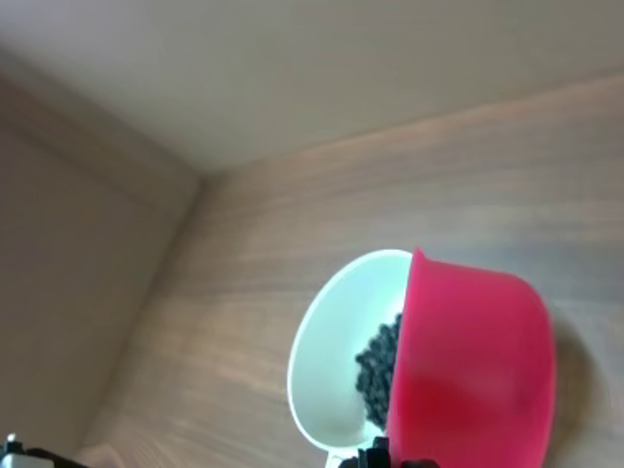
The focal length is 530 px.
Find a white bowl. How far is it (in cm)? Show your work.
Location: (358, 301)
Endpoints: (327, 448), (358, 258)
Size in the image = √((358 - 327)² + (448 - 258)²) = 193 px
Real size ≈ 16.2 cm
Distance from the camera = focal length · real size / size in the image = 530 · 16.2 / 193 = 44.5 cm
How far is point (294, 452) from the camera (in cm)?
58.2
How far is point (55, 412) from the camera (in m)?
0.971
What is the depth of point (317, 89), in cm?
69.9
